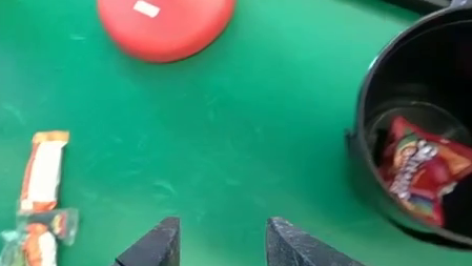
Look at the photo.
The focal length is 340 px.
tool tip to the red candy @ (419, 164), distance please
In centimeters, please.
Roughly 24.0cm.
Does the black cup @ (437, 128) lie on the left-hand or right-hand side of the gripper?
My answer: right.
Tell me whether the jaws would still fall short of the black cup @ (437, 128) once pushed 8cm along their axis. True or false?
true
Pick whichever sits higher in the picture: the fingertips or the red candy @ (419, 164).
The red candy @ (419, 164) is higher in the picture.
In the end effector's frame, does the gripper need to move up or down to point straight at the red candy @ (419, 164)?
The gripper should go down.
